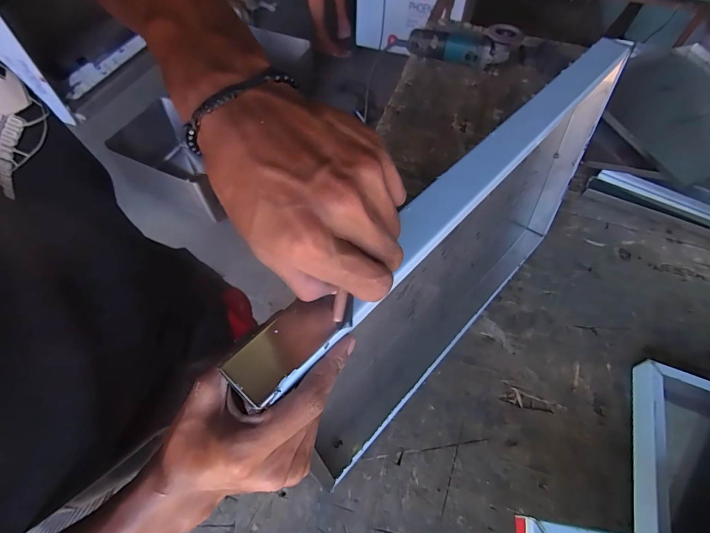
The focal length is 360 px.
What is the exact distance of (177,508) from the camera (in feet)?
0.764

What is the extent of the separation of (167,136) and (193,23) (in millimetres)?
1982

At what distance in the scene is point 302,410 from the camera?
0.198 m

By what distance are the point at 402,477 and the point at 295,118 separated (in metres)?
0.464

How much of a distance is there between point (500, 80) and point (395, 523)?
41.20 inches

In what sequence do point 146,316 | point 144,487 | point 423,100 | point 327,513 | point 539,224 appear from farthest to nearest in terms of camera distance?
point 423,100 > point 539,224 > point 327,513 > point 146,316 > point 144,487

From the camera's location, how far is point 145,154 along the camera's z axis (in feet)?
6.218

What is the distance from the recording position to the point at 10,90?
22.4 cm

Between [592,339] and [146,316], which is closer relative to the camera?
[146,316]

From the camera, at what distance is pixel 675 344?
59.1 centimetres

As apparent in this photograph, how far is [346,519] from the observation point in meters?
0.448

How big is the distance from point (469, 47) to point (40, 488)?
1.140 meters

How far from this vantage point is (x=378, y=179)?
0.599ft

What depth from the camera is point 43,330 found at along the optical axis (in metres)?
0.239

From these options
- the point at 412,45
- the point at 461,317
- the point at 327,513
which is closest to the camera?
the point at 327,513

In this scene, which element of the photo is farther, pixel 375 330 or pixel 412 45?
pixel 412 45

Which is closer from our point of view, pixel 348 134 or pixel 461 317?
pixel 348 134

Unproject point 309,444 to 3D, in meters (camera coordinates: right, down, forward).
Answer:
(-0.029, 0.114, 0.230)

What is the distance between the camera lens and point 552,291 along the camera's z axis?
25.13 inches

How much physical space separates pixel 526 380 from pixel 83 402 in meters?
0.543

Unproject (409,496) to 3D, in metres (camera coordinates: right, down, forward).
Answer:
(0.069, 0.294, 0.462)

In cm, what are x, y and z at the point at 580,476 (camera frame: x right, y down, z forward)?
(30.1, 28.1, 48.2)

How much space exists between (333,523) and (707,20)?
75.85 inches
